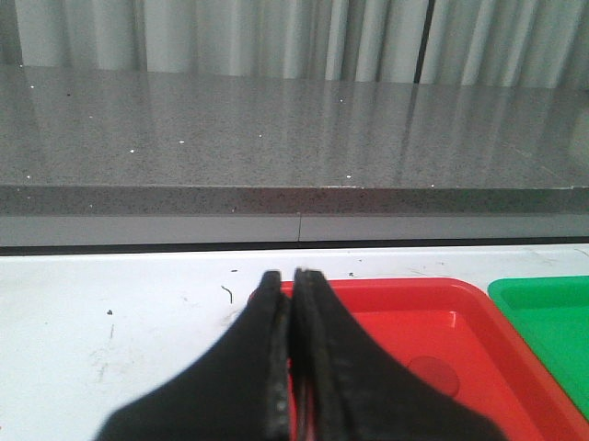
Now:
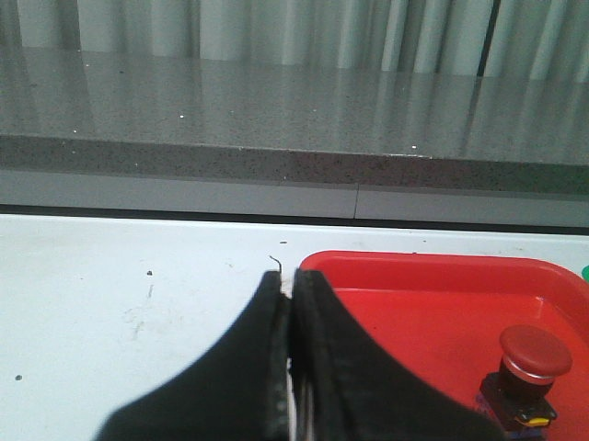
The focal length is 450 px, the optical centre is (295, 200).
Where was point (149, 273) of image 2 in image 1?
[109, 312]
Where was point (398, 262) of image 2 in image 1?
[334, 289]
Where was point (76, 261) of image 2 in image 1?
[39, 305]
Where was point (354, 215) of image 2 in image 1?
[298, 238]
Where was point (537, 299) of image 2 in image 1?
[451, 313]
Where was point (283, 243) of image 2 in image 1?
[234, 271]
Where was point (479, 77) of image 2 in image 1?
[415, 85]
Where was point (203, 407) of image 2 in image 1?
on the gripper
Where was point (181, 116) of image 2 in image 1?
[132, 150]
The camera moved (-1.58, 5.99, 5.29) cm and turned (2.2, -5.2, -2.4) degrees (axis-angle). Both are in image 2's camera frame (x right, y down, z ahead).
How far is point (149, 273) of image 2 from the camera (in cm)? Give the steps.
In image 1: (109, 312)
Lens distortion: small
Without the rotation = (109, 312) rotated by (-2.2, 5.2, 2.4) degrees = (149, 320)
Disparity in y = 320 - 273 = 47 px
Pixels from centre = 320 - 200 = 120 px
Depth = (focal length * move down - pixels from centre * move ahead) / disparity = (450 * 5.99 - 120 * 5.29) / 47 = (2695.5 - 634.8) / 47 = 2060.7 / 47 = 43.8 cm
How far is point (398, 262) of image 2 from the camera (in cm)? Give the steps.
In image 1: (334, 289)
Lens distortion: small
Without the rotation = (334, 289) rotated by (-2.2, 5.2, 2.4) degrees = (372, 311)
Disparity in y = 311 - 262 = 49 px
Pixels from centre = 311 - 200 = 111 px
Depth = (focal length * move down - pixels from centre * move ahead) / disparity = (450 * 5.99 - 111 * 5.29) / 49 = (2695.5 - 587.19) / 49 = 2108.31 / 49 = 43.0 cm
